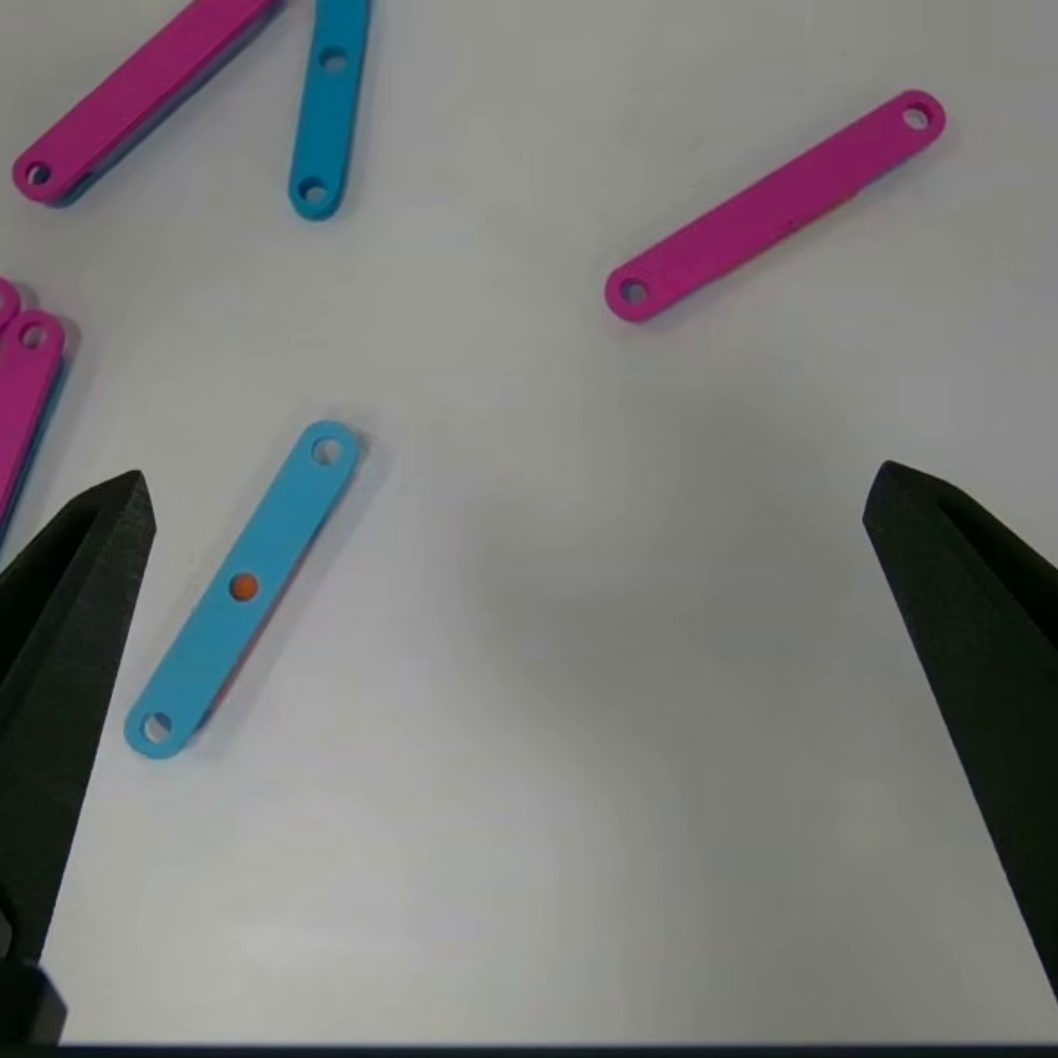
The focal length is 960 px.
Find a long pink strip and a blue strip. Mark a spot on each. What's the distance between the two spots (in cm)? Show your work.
Long pink strip: at (0, 435), depth ≈ 31.2 cm
Blue strip: at (203, 656), depth ≈ 29.6 cm
Difference in the image plane ≈ 9.9 cm
Depth difference = 31.2 - 29.6 = 1.6 cm
Distance = √(difference in the image plane² + depth difference²) = √(9.9² + 1.6²) = 10.0 cm
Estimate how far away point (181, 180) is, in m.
0.34
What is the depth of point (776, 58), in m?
0.33
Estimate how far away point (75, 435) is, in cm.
32.4
